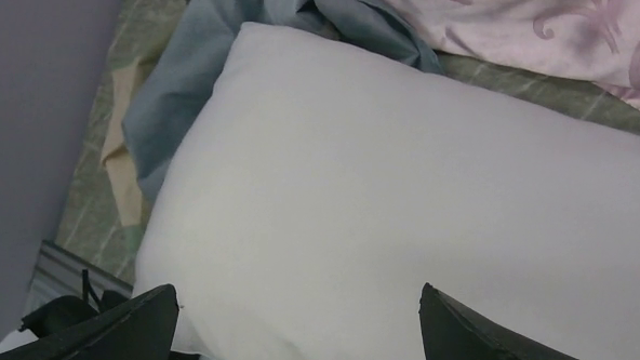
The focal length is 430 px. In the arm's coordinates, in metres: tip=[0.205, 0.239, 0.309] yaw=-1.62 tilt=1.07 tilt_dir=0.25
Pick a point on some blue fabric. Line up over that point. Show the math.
Blue fabric: pixel (349, 14)
Where the gripper would land: (394, 295)
Gap right in the picture ≈ -0.077 m
Gap up in the picture ≈ 0.271 m
Picture right, in the arm's axes = (cos(yaw), sin(yaw)) = (cos(-1.62), sin(-1.62)) = (-0.049, -0.999)
Picture up, in the arm's axes = (-sin(yaw), cos(yaw)) = (0.999, -0.049)
Move = gap right · picture right + gap up · picture up = -0.077 · (-0.049, -0.999) + 0.271 · (0.999, -0.049) = (0.275, 0.064) m
Target = tip + move = (0.205, 0.239) + (0.275, 0.064) = (0.480, 0.303) m
Distance to move = √(0.275² + 0.064²) = 0.282 m
Already lined up (within 0.02 m)? 0.282 ≥ 0.02, so no
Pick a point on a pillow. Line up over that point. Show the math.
Pillow: pixel (342, 178)
Where the gripper would land: (394, 295)
Gap right in the picture ≈ -0.035 m
Gap up in the picture ≈ 0.073 m
Picture right, in the arm's axes = (cos(yaw), sin(yaw)) = (cos(-1.62), sin(-1.62)) = (-0.049, -0.999)
Picture up, in the arm's axes = (-sin(yaw), cos(yaw)) = (0.999, -0.049)
Move = gap right · picture right + gap up · picture up = -0.035 · (-0.049, -0.999) + 0.073 · (0.999, -0.049) = (0.075, 0.031) m
Target = tip + move = (0.205, 0.239) + (0.075, 0.031) = (0.280, 0.270) m
Distance to move = √(0.075² + 0.031²) = 0.081 m
Already lined up (within 0.02 m)? 0.081 ≥ 0.02, so no
